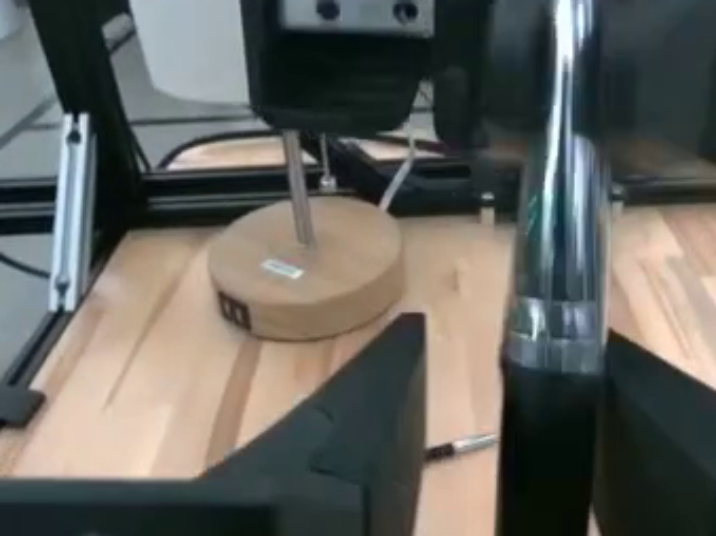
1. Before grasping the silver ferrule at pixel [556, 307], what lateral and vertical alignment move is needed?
Right by 0.005 meters, up by 0.017 meters
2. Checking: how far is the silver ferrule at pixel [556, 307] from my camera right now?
Roughly 0.082 meters
